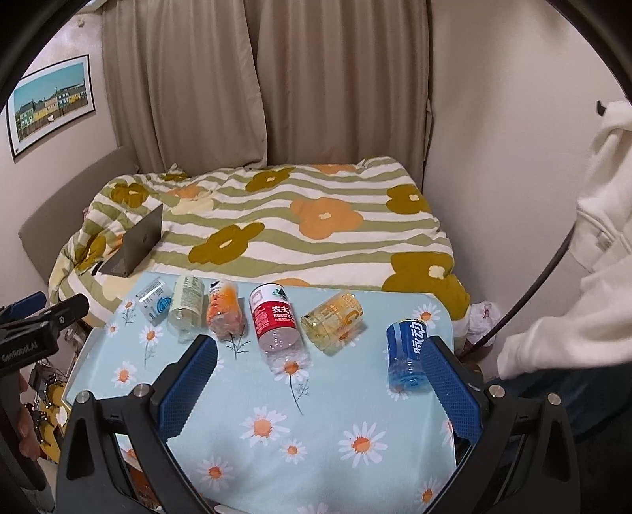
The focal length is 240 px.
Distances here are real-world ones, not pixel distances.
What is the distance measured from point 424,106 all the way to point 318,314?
1.359 metres

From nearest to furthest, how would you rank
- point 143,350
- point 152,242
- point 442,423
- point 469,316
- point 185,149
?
point 442,423 < point 143,350 < point 469,316 < point 152,242 < point 185,149

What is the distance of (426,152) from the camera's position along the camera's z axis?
1254 millimetres

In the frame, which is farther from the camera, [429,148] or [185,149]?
[185,149]

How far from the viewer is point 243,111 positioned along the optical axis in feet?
3.922

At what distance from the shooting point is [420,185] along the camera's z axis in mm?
1399

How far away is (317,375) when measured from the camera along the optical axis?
337 millimetres

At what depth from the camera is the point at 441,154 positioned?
3.494ft

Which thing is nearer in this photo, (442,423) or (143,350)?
(442,423)

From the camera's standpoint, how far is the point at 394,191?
1.069 meters

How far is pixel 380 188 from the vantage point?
111.2 cm

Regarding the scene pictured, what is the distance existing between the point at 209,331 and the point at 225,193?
3.264 feet

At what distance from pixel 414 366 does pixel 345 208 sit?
2.676 feet

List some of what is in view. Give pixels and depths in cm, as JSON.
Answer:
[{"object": "blue cup", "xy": [407, 351], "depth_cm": 29.2}]

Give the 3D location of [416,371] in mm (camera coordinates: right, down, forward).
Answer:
(130, 132, 276)

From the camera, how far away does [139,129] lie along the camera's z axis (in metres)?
1.204

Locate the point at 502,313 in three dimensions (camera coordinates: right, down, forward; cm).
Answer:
(60.4, 14.3, 61.2)

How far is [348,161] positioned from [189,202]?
1029 millimetres
